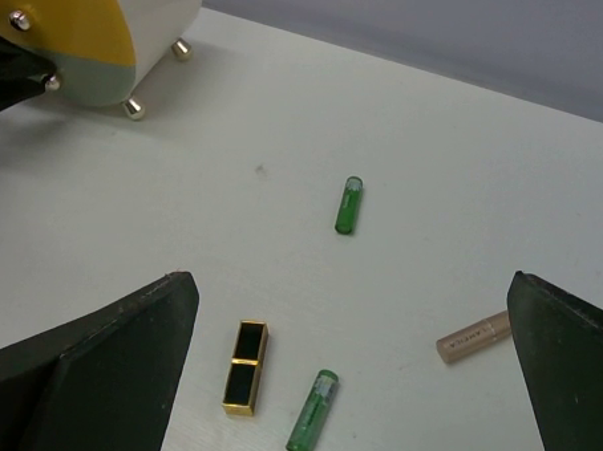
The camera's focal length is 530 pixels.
(1) Drawing a vertical line through the beige tube at <476, 337>, how many of the green tube at <304, 437> and the beige tube at <476, 337> lie strictly to its left in the picture: none or one?
Solution: one
(2) From the camera's view, which of left or right makes the statement 'the green tube at <304, 437> lies to the ___ of the beige tube at <476, 337>' untrue?
Solution: right
